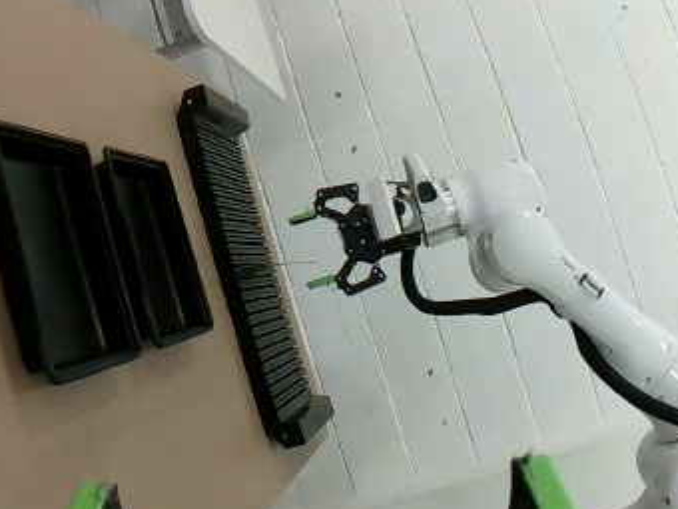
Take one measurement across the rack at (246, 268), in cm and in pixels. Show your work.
Real size ~ 47.8 cm
Opposite edges: (201, 86), (304, 443)
Size in pixels = sqrt((304 - 201)**2 + (443 - 86)**2) = 372 px
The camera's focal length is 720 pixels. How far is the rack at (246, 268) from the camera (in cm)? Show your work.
Distance from the camera = focal length * real size / size in pixels = 720 * 47.8 / 372 = 92.5 cm
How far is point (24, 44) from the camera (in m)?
0.580
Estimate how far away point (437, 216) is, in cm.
91.1
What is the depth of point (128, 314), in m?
0.588
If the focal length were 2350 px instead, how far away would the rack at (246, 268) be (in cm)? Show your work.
Distance from the camera = focal length * real size / size in pixels = 2350 * 47.8 / 372 = 302.0 cm
